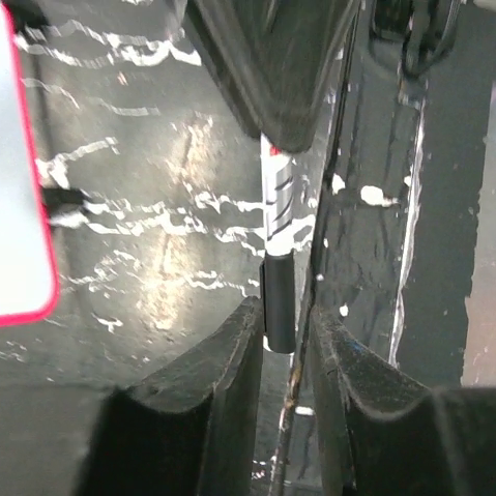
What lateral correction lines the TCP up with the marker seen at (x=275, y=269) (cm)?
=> 0.3cm left
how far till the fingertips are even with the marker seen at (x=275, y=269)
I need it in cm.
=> 1.5cm
